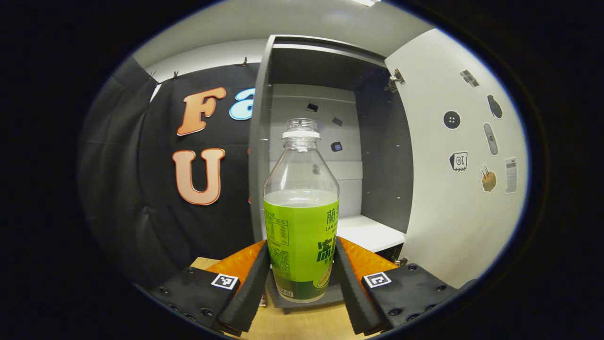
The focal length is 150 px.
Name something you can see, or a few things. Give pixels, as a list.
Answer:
- clear bottle [301, 208]
- swung-out cabinet door [462, 189]

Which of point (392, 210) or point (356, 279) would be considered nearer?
point (356, 279)

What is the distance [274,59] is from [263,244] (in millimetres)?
504

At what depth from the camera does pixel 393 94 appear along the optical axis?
335 mm

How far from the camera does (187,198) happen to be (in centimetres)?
57.9

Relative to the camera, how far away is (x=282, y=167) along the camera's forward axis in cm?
11.4

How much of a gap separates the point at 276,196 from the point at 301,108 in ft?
1.771

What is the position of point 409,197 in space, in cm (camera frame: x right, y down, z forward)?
(27.7, 7.8, 30.8)

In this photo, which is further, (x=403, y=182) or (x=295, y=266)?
(x=403, y=182)

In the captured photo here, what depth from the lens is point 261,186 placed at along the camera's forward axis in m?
0.239

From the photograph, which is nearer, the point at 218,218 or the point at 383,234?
the point at 383,234

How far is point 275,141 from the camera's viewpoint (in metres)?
0.535

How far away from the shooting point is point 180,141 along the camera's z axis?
574 millimetres

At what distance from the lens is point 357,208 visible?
55.1 centimetres

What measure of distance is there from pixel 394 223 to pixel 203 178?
769mm

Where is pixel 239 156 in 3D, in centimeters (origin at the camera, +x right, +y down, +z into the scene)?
(-26.7, -6.8, 61.2)

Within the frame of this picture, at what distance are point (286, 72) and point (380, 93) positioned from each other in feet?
1.116

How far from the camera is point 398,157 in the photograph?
0.357 m
